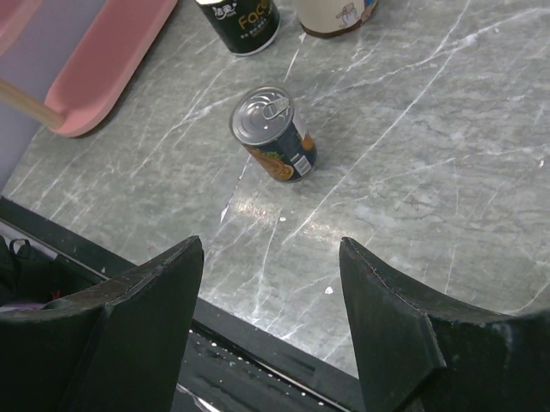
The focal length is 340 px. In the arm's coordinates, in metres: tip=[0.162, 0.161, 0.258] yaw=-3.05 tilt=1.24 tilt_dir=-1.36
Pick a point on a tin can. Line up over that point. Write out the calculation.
Tin can: at (266, 124)
Going straight down, the gripper lands at: (358, 292)
Offset right in the picture ~ -0.067 m
Offset up in the picture ~ 0.166 m
Picture right, in the arm's axes = (cos(yaw), sin(yaw)) = (cos(-3.05), sin(-3.05)) = (-0.996, -0.091)
Picture up, in the arm's axes = (-sin(yaw), cos(yaw)) = (0.091, -0.996)
Move = offset right * picture right + offset up * picture up = -0.067 * (-0.996, -0.091) + 0.166 * (0.091, -0.996) = (0.082, -0.159) m
New position = tip + move = (0.162, 0.161) + (0.082, -0.159) = (0.244, 0.002) m
Distance to move = sqrt(0.082**2 + (-0.159)**2) = 0.179 m
Lined up to begin with (within 0.02 m)? 0.179 >= 0.02, so no
